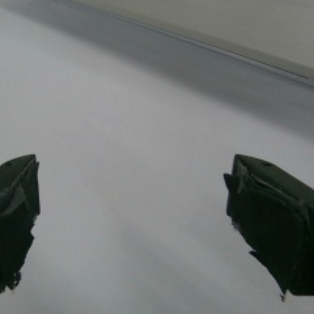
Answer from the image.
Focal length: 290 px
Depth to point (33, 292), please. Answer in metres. That's 0.172 metres.
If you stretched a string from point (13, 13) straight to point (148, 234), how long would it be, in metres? Close to 0.328 metres.
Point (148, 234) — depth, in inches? Estimated at 7.3 inches.
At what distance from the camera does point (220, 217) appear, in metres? The depth is 0.189 metres.
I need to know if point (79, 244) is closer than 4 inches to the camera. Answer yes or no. no
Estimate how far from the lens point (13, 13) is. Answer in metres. 0.335 metres or so.
